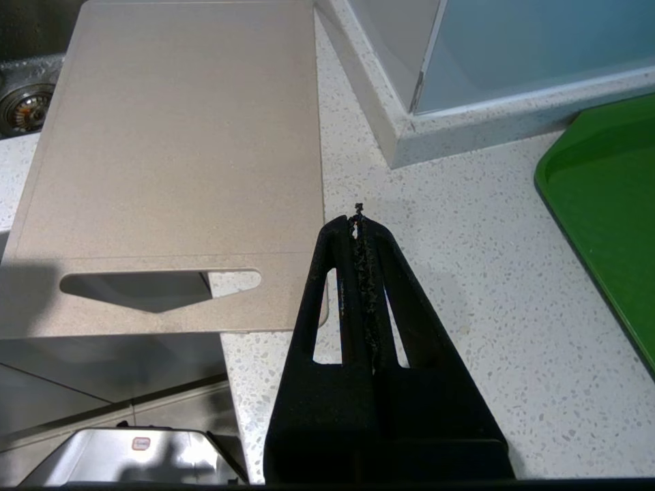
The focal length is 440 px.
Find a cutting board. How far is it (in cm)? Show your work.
Position in the image: (180, 150)
Endpoints: (30, 169), (321, 169)
Size in the image = 321 - 30 = 291 px
Actual size ≈ 24.7 cm
Depth = focal length × actual size / size in the image = 440 × 24.7 / 291 = 37.3 cm
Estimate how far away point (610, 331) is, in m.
0.318
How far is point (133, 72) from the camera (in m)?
0.427
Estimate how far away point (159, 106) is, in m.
0.408
